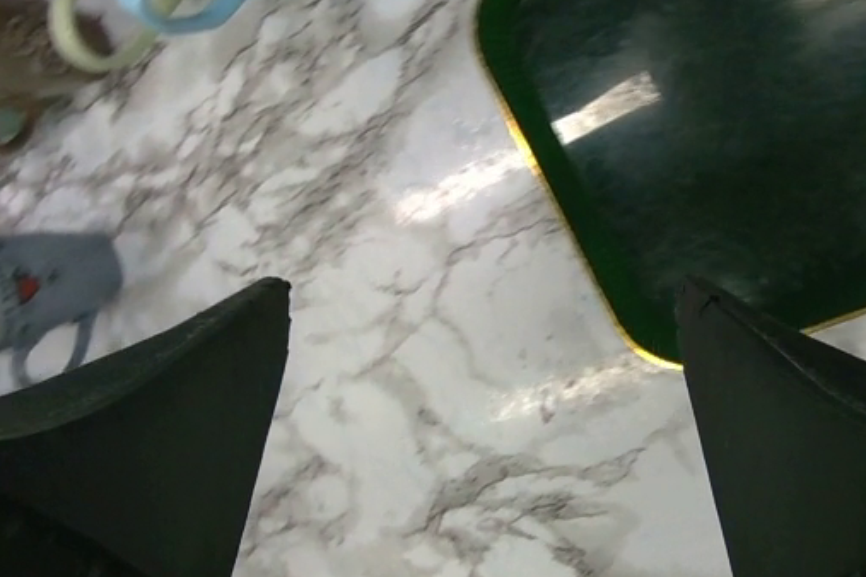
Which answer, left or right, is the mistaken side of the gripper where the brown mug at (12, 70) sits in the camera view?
Right.
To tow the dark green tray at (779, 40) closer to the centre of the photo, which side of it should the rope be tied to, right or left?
Left.
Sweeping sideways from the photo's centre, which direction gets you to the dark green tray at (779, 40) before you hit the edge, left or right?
Right.
